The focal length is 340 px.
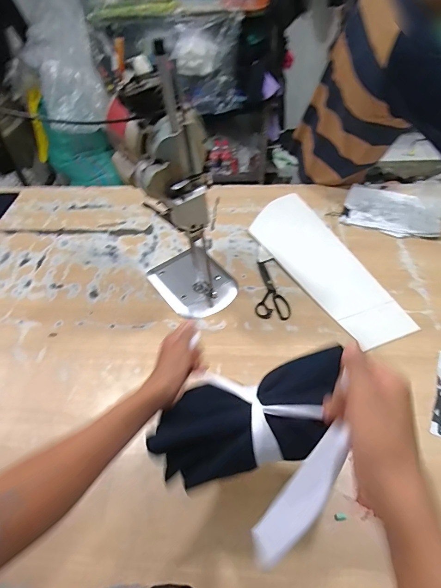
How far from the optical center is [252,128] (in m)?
2.025

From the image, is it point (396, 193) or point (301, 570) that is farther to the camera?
point (396, 193)

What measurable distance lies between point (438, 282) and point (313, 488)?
2.572 ft

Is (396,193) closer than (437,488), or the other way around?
(437,488)

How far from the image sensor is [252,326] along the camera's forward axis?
870 millimetres

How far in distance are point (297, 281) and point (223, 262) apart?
0.228 meters

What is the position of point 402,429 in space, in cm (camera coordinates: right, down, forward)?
(14.4, 10.7, 26.7)

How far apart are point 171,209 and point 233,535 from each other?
601 millimetres

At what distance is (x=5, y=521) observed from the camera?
383mm

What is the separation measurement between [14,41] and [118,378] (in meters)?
2.006

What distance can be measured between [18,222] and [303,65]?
5.790 feet

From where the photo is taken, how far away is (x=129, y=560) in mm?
578

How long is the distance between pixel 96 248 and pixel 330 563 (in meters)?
0.984

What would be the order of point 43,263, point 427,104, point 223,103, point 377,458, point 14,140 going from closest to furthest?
point 377,458 → point 427,104 → point 43,263 → point 223,103 → point 14,140

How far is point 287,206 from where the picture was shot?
1140 mm

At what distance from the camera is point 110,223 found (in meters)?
1.165

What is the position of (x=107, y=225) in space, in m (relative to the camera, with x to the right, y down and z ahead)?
(-0.389, -0.235, 1.161)

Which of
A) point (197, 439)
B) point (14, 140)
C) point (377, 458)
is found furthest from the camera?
point (14, 140)

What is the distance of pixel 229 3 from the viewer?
5.045 feet

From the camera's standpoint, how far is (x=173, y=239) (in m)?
1.101

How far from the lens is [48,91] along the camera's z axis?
181.1 cm

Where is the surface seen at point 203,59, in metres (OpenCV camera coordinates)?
(-0.085, -1.180, 1.702)

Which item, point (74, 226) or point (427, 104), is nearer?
point (427, 104)
